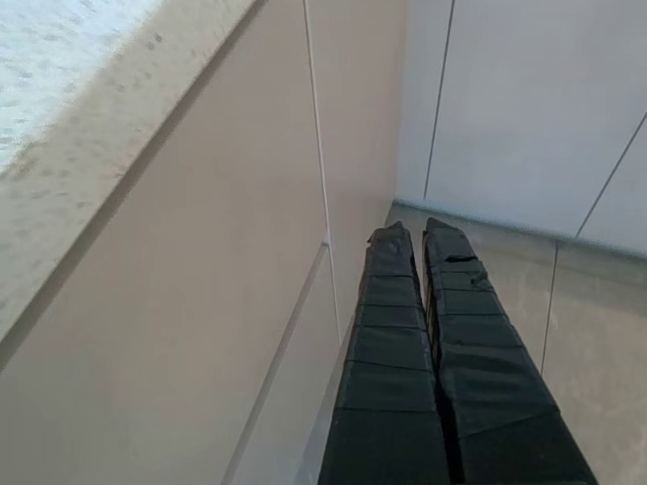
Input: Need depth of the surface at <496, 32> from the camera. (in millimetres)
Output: Close to 715 millimetres.
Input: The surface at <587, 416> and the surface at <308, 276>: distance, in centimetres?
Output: ~62.0 centimetres
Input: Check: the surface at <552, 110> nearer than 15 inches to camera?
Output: Nope
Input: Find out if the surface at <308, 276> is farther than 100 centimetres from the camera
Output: Nope
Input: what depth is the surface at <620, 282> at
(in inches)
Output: Around 39.0 inches.
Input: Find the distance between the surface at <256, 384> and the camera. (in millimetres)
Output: The surface at <256, 384> sits about 475 millimetres away.
